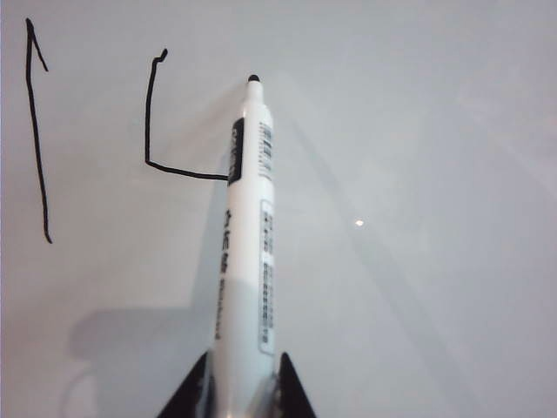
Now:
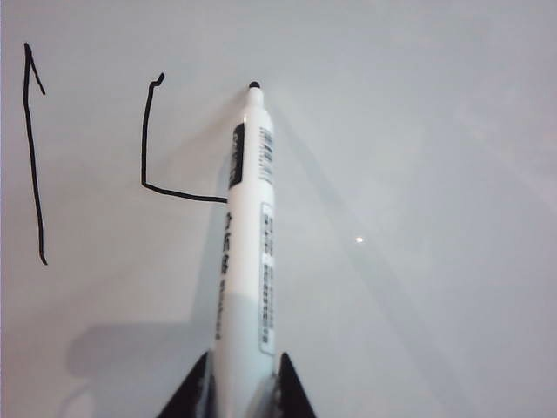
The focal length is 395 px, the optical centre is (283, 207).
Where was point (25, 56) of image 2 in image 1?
[27, 32]
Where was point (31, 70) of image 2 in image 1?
[34, 46]
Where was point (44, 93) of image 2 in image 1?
[47, 70]
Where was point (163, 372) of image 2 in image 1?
[165, 356]
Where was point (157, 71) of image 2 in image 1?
[160, 48]
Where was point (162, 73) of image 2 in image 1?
[165, 49]
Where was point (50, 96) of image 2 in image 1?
[52, 73]
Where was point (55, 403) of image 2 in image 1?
[57, 387]
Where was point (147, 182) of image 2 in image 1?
[151, 160]
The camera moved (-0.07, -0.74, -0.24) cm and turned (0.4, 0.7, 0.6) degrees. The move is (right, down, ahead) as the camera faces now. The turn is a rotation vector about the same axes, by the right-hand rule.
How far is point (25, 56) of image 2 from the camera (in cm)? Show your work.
In image 1: (27, 32)
Lens distortion: small
Corrected for the turn = (27, 32) rotated by (-0.4, -0.7, -0.6) degrees = (19, 37)
Disparity in y = 37 - 56 = -19 px
Pixels from centre = 37 - 207 = -170 px
Depth = (focal length * move down - pixels from centre * move ahead) / disparity = (395 * (-0.74) - (-170) * (-0.24)) / (-19) = (-292.3 - 40.8) / (-19) = -333.1 / (-19) = 17.5 cm
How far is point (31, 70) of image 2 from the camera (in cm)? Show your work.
In image 1: (34, 46)
Lens distortion: small
Corrected for the turn = (34, 46) rotated by (-0.4, -0.7, -0.6) degrees = (26, 51)
Disparity in y = 51 - 70 = -19 px
Pixels from centre = 51 - 207 = -156 px
Depth = (focal length * move down - pixels from centre * move ahead) / disparity = (395 * (-0.74) - (-156) * (-0.24)) / (-19) = (-292.3 - 37.44) / (-19) = -329.74 / (-19) = 17.4 cm
